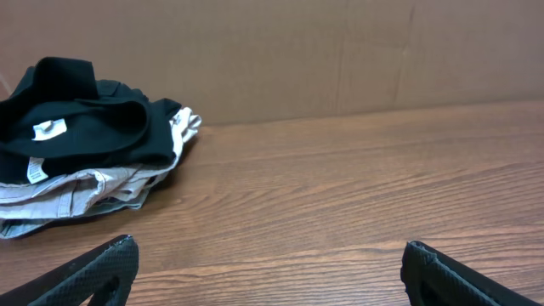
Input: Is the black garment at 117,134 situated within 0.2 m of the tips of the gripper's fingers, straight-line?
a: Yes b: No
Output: b
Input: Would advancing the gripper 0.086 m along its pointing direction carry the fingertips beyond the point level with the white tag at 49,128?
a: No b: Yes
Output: a
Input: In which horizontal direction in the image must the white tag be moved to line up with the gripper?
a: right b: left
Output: a
